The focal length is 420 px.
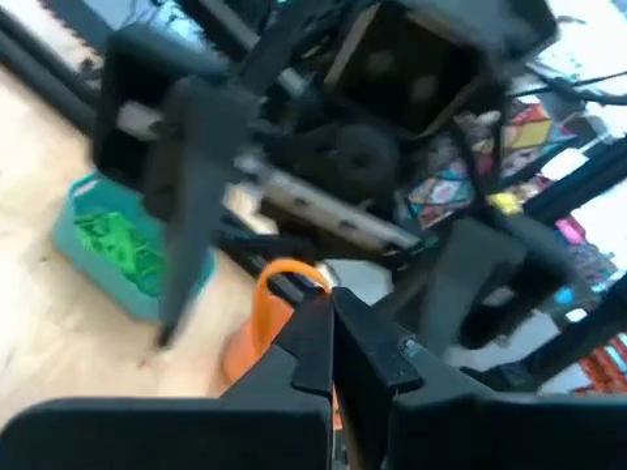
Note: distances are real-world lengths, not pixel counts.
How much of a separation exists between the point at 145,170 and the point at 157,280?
12.16 inches

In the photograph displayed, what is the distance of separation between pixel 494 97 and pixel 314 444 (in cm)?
14.7

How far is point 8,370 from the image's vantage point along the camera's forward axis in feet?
0.968

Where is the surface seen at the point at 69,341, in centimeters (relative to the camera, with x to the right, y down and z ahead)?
(-20.7, 9.1, 34.4)

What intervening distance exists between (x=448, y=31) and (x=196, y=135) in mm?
87

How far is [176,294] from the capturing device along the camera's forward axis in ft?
0.350

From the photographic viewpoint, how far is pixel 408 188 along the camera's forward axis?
17.4cm

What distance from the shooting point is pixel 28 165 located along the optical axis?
1.374 feet

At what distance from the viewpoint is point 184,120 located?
0.133m

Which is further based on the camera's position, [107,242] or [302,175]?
[107,242]

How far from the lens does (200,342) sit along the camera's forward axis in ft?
1.488

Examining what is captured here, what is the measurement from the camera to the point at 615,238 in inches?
119.06

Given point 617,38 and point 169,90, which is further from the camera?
point 617,38

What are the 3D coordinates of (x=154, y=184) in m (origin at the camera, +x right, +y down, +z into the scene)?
(-0.057, -0.018, 0.149)

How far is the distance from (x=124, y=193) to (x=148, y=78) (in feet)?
1.102

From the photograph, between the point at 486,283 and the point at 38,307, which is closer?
the point at 486,283

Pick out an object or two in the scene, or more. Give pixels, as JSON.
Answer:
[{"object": "orange band", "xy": [285, 277]}]

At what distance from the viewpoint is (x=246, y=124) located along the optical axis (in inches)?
5.26
